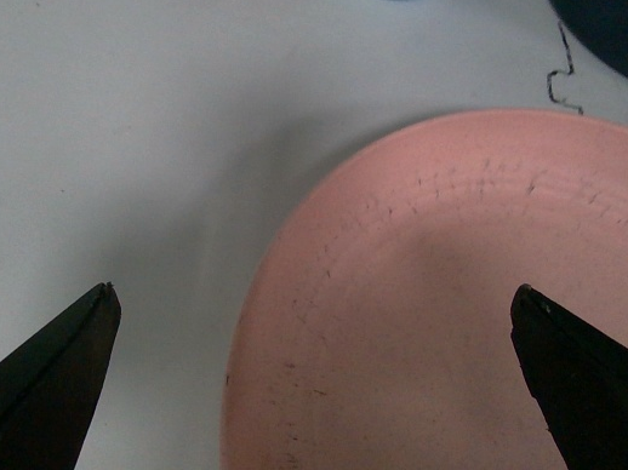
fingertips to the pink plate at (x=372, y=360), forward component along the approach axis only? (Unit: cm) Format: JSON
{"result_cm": 4}

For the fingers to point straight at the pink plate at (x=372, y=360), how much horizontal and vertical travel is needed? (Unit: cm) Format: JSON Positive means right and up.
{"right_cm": 3, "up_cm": -7}

